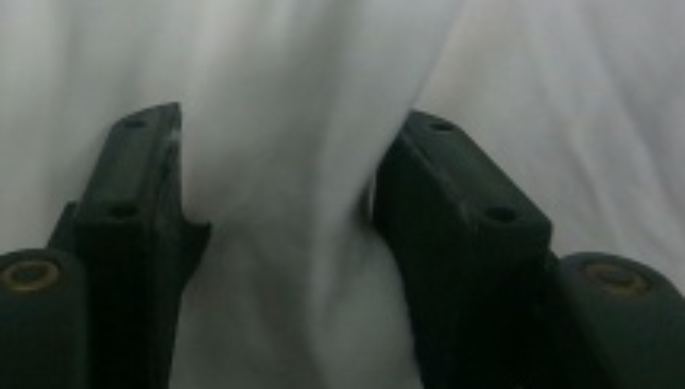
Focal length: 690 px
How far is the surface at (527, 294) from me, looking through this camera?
8.3 cm
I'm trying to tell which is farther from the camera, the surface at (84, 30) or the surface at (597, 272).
the surface at (84, 30)
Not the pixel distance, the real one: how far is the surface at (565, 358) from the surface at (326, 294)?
4.5 cm
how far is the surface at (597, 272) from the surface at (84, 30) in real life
10.2 cm
